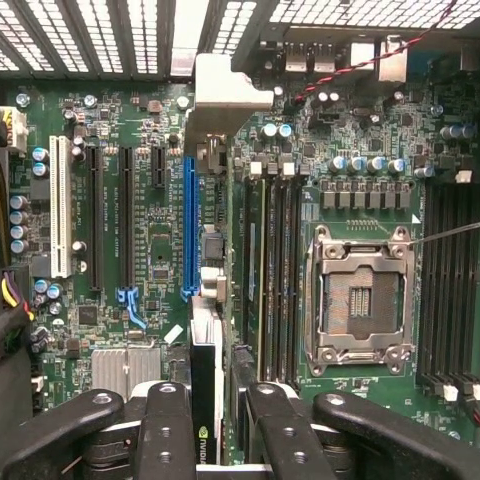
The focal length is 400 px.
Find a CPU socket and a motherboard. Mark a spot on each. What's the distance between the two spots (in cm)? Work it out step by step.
CPU socket: at (359, 282), depth ≈ 26.4 cm
Motherboard: at (334, 182), depth ≈ 26.0 cm
Gap in the image plane ≈ 6.9 cm
Depth gap = 26.4 − 26.0 = 0.4 cm
Distance = √(gap in the image plane² + depth gap²) = √(6.9² + 0.4²) = 6.9 cm
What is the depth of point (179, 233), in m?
0.26
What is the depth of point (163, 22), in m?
0.18
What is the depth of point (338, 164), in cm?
25.2
